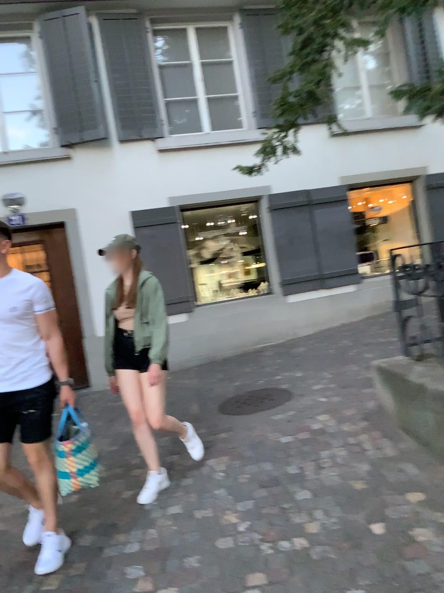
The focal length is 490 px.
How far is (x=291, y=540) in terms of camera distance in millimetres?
2391

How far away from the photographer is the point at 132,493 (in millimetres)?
3145

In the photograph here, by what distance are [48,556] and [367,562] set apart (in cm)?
156

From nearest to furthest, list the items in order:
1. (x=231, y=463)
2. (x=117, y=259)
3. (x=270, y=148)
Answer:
(x=270, y=148)
(x=117, y=259)
(x=231, y=463)

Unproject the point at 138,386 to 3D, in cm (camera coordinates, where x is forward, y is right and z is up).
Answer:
(307, -51, -60)

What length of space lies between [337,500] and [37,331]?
72.0 inches

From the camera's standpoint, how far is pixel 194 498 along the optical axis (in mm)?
2941

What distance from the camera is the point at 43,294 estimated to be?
262 centimetres

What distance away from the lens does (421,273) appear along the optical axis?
3.35 meters

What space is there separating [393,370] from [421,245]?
93cm

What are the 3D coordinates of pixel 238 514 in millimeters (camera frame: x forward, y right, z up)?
(2686, 94, -1220)

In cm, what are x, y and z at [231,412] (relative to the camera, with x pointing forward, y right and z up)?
(439, 9, -109)

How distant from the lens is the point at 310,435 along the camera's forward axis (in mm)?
3537

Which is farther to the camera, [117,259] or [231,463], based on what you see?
[231,463]

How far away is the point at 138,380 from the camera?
3074 mm

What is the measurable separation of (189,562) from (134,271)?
1666 mm

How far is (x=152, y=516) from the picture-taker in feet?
9.25

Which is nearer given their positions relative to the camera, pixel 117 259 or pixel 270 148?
pixel 270 148

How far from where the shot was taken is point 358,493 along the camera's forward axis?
2.69 meters

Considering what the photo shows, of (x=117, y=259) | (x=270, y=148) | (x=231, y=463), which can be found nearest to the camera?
(x=270, y=148)

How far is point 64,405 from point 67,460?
0.92 ft

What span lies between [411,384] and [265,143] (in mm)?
1832
